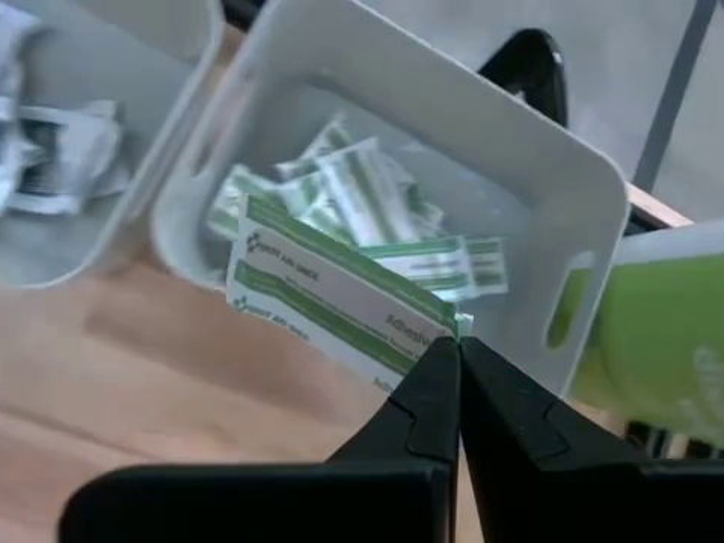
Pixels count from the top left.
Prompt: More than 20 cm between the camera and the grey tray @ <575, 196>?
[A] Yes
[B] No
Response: A

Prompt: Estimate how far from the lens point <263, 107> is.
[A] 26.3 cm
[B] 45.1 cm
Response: A

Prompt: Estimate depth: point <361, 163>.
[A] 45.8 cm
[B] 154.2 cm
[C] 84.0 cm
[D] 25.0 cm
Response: D

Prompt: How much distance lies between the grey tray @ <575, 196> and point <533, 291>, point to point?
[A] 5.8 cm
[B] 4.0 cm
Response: A

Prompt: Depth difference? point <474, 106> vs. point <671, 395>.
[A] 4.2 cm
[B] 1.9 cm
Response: A

